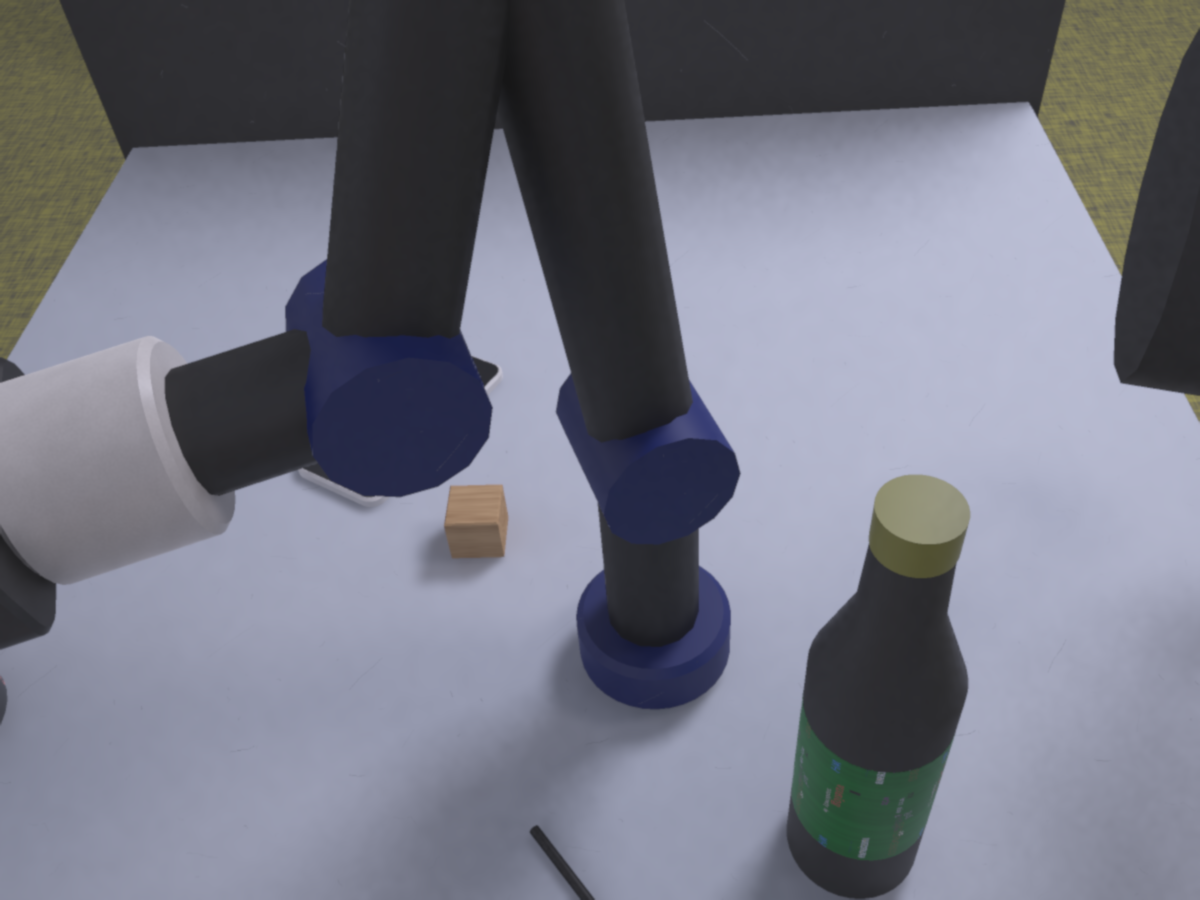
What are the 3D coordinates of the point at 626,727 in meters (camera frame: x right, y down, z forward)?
(0.014, 0.142, 0.566)

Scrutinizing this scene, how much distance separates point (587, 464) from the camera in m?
0.47

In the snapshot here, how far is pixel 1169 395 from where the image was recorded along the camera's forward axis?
0.71 m

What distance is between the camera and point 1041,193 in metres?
0.88

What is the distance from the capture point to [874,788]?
16.75 inches

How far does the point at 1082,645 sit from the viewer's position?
58.3cm

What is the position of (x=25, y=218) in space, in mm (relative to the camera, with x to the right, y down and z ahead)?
(-1113, -448, 2140)

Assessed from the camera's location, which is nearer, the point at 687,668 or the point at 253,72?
the point at 687,668

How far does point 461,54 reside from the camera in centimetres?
31.1

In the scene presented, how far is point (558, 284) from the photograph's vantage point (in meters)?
0.40

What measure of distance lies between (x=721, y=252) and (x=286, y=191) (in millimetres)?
384

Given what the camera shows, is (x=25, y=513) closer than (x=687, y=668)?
Yes

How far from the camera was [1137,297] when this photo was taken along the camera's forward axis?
342 mm

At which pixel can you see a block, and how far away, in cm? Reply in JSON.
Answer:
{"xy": [476, 521], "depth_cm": 63.0}

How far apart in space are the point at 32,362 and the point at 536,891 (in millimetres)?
556

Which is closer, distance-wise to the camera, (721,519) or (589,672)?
(589,672)

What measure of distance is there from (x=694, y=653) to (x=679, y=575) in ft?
0.17

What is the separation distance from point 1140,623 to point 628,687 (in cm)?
27.8
